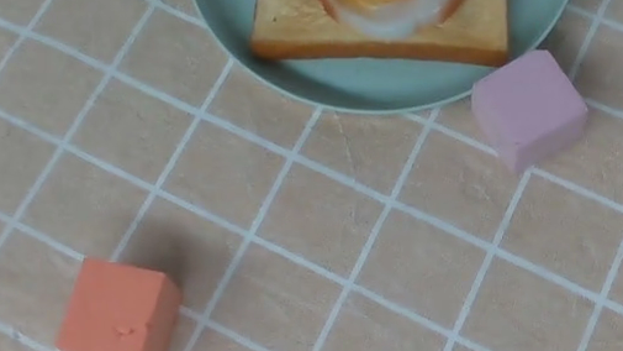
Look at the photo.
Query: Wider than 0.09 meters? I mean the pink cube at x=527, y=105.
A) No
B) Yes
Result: A)
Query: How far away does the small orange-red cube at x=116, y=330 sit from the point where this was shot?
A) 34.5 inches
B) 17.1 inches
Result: B)
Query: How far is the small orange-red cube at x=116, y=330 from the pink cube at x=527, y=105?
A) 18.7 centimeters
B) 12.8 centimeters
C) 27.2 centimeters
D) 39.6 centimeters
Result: A)
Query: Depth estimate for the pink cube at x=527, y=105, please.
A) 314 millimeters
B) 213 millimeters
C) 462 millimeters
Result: C)
